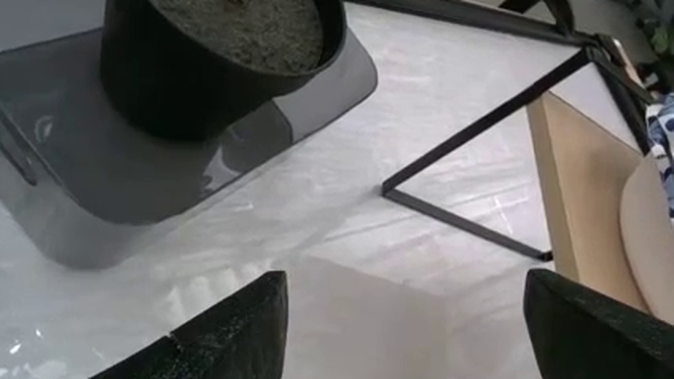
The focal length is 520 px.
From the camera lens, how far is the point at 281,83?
9.73 inches

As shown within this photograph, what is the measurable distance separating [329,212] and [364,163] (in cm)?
6.0

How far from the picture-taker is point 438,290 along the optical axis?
0.385 m

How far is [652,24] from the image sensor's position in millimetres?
3274

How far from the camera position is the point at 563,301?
86mm

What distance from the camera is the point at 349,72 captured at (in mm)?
318

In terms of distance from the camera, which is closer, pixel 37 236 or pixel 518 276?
pixel 37 236

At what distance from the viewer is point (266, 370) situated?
8.8 centimetres

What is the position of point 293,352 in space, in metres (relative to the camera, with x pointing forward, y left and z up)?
(0.299, 0.025, -0.095)

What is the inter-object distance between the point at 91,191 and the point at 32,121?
0.151 ft

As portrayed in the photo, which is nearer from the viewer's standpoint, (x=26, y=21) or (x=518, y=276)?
(x=26, y=21)

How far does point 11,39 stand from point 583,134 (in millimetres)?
317

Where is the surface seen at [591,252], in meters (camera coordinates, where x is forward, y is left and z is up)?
(0.243, -0.123, -0.030)

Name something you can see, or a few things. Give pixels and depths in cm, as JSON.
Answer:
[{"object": "black plant pot", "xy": [220, 10], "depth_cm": 25.3}]

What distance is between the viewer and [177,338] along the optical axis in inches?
2.92

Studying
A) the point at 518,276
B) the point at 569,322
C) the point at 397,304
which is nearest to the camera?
the point at 569,322

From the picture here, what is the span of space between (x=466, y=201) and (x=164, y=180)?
0.861 ft

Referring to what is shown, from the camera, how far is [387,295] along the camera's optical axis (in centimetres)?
35.5
